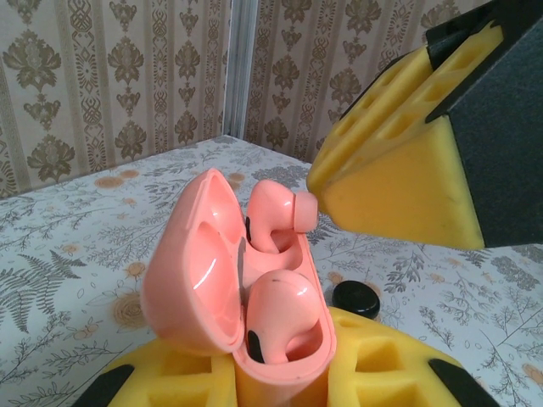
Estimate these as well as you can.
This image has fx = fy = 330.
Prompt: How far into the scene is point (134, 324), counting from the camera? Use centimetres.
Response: 28.8 cm

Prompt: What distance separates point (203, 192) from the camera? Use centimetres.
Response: 7.3 cm

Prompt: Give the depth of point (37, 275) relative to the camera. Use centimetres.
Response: 31.9 cm

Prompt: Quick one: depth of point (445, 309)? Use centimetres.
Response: 36.5 cm

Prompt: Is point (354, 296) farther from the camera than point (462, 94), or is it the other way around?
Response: Point (354, 296)

